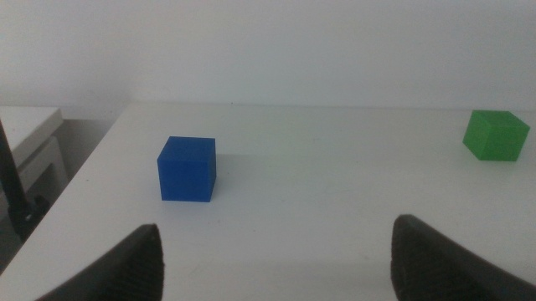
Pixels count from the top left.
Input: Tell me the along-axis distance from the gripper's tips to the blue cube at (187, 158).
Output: 255 millimeters
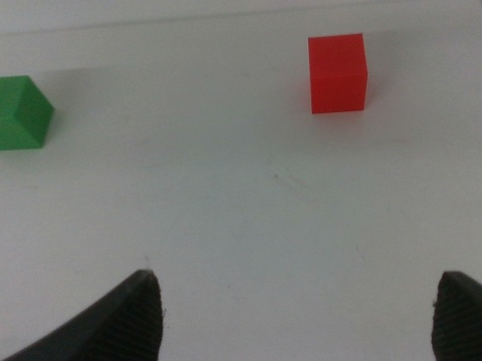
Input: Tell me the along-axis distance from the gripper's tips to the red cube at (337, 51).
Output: 323 millimeters
